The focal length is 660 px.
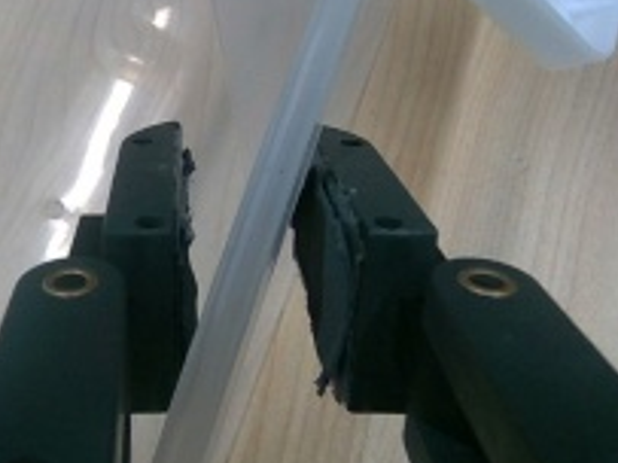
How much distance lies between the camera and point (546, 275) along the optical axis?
0.180 meters

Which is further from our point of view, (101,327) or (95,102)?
(95,102)

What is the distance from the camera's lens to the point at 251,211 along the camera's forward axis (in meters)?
0.092

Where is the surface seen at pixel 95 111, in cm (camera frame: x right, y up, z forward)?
(-6.5, 3.7, 19.2)

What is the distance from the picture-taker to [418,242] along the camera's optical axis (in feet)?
0.271

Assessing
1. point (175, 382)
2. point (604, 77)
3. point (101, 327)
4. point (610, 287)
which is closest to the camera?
point (101, 327)

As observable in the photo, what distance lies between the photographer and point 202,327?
0.291 ft

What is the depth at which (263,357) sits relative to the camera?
170 millimetres

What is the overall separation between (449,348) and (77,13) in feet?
0.585

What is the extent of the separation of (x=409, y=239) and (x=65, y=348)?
0.042 m

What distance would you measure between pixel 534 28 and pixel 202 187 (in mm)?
95

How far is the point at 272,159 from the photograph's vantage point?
0.306 feet

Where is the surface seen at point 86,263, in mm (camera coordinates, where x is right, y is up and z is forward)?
(-27, -4, 77)

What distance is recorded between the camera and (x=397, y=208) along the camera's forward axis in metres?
0.088

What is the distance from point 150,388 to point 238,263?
0.020 meters

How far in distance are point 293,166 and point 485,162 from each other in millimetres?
109

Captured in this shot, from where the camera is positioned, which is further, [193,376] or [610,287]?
[610,287]

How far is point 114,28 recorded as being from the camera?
20.2cm

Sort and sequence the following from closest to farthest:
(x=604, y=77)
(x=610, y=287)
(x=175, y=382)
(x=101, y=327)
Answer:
(x=101, y=327), (x=175, y=382), (x=610, y=287), (x=604, y=77)

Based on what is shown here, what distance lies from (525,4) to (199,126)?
0.099 meters

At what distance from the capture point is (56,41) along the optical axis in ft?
0.657

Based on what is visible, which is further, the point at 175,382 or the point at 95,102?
the point at 95,102

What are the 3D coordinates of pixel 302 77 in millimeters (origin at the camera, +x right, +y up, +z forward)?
(-1, 22, 93)
